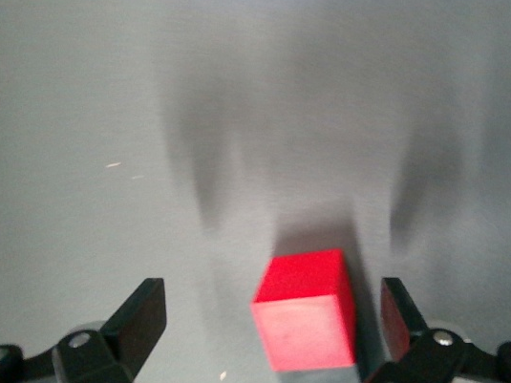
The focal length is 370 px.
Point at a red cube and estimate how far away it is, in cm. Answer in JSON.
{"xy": [303, 308], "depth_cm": 14.2}
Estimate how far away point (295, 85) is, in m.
0.15
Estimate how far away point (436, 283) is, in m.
0.17
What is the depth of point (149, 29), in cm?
15.7
